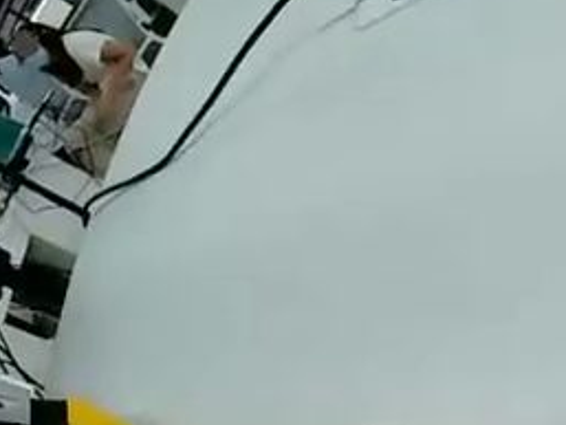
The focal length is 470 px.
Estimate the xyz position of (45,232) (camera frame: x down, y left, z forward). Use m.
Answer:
(0.057, 1.008, 1.785)

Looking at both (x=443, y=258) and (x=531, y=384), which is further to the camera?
(x=443, y=258)

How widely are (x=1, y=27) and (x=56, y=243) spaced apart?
17.213 feet

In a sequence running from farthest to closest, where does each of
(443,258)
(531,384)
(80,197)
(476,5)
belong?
(80,197) → (476,5) → (443,258) → (531,384)

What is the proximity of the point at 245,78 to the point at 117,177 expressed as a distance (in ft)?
0.847

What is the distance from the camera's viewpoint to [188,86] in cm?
53.7

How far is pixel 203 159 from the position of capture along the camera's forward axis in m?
0.395

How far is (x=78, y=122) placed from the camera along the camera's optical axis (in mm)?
2126

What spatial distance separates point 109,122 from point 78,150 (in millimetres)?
211

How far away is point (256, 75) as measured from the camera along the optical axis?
40.3 cm

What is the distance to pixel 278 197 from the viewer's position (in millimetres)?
285

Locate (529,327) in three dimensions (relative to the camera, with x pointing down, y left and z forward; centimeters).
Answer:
(3.8, -8.4, 13.9)

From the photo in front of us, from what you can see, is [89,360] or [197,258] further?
[89,360]

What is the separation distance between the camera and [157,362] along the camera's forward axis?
30.7 cm

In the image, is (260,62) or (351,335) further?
(260,62)

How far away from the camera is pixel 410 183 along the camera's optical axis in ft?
0.691

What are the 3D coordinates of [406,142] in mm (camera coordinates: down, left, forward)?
(-36, -61, 226)

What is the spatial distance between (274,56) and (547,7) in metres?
0.245

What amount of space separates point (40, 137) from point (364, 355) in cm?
236.6

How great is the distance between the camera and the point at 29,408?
0.704 feet

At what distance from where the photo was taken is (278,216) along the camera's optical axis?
0.276m

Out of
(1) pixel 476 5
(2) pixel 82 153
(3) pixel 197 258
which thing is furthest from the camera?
(2) pixel 82 153

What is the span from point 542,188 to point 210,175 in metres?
0.264
